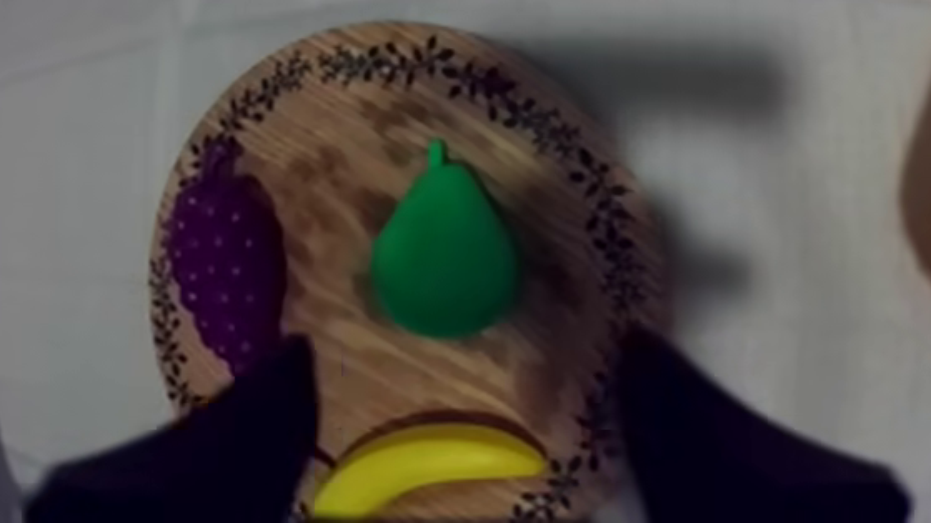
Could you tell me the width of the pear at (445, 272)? about 6.3 cm
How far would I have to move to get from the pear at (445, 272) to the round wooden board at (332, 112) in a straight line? about 11.7 cm
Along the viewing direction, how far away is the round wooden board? about 33.2 cm
